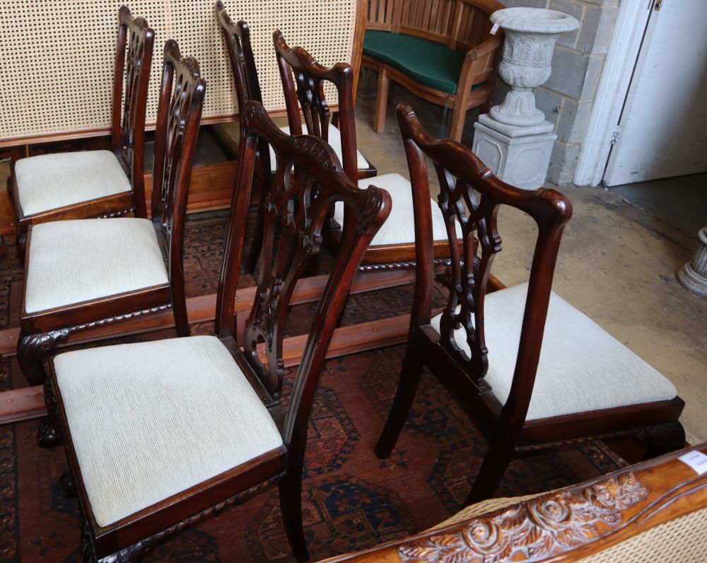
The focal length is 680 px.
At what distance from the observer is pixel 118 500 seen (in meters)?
1.10

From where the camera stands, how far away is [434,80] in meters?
3.59

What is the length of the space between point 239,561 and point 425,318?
0.69 meters

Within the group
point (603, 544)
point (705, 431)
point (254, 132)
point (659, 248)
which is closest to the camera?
point (603, 544)

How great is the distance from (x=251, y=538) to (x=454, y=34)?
3.31 meters

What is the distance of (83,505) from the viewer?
113cm

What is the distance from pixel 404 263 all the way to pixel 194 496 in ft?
3.29

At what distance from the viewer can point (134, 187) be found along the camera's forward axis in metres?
2.13

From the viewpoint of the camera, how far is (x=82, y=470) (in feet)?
3.76

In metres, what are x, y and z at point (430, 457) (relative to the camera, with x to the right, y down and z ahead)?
(0.21, 0.47, 1.81)

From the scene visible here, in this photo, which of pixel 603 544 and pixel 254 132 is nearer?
pixel 603 544

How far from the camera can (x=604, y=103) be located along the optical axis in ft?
11.3

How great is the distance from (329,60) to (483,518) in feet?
7.76

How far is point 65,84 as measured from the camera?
95.6 inches

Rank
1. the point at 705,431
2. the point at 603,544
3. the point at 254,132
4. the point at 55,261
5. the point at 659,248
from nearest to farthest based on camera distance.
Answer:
1. the point at 603,544
2. the point at 254,132
3. the point at 55,261
4. the point at 705,431
5. the point at 659,248

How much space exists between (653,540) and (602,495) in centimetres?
9

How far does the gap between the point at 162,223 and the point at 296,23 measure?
1.21 meters

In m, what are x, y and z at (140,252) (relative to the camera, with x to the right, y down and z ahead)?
(-0.55, -0.08, 1.74)

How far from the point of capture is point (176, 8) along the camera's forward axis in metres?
2.40

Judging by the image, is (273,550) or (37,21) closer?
(273,550)

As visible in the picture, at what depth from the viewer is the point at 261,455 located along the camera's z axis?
1.21 metres

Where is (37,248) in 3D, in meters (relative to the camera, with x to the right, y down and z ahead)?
(-0.82, -0.08, 1.75)

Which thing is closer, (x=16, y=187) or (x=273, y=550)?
(x=273, y=550)
